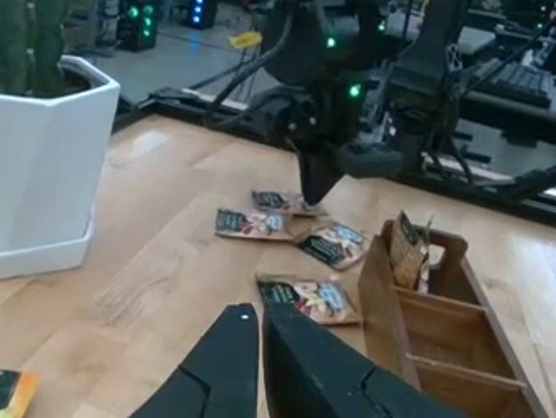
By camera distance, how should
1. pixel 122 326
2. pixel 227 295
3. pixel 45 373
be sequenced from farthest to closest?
pixel 227 295 → pixel 122 326 → pixel 45 373

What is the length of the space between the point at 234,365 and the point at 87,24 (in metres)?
3.748

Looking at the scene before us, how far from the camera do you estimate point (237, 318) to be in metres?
0.094

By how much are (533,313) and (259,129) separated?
0.986 feet

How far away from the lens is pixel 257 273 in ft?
1.521

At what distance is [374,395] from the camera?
0.222ft

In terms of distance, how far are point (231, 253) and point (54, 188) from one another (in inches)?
6.98

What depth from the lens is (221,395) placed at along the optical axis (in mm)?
66

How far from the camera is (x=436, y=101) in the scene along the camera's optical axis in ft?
2.189

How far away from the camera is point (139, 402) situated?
30.5 centimetres

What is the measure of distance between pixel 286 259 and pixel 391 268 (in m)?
0.099

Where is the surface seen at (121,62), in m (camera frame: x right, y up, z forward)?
(-0.963, 0.895, 3.230)

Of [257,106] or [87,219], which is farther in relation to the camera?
[257,106]

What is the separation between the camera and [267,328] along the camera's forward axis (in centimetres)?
9.4

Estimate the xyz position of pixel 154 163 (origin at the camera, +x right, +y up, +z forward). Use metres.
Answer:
(-0.146, 0.054, 0.624)

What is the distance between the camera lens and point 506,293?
0.542 meters

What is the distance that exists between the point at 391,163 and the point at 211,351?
43.3 centimetres

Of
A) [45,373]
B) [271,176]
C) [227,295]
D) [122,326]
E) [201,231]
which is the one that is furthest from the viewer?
[271,176]

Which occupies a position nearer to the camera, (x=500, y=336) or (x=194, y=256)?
(x=500, y=336)

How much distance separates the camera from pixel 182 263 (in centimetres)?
45.1

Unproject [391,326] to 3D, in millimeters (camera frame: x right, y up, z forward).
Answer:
(74, -79, 371)

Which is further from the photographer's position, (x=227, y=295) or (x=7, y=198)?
(x=227, y=295)

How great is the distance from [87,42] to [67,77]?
3389 millimetres
